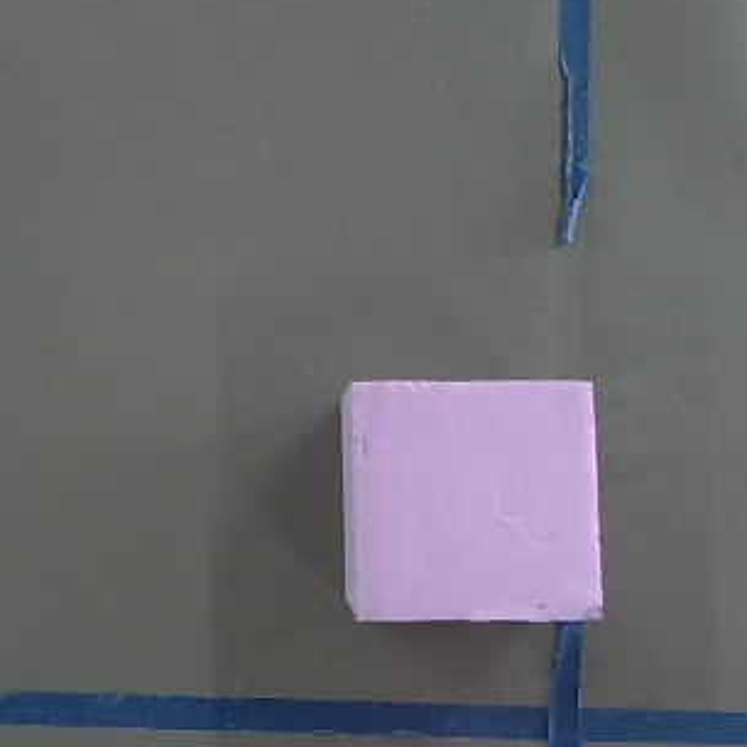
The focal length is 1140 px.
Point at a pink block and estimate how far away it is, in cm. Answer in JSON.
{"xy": [469, 478], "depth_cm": 28.4}
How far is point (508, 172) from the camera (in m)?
0.354
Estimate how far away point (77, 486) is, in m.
0.337
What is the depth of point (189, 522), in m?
0.338
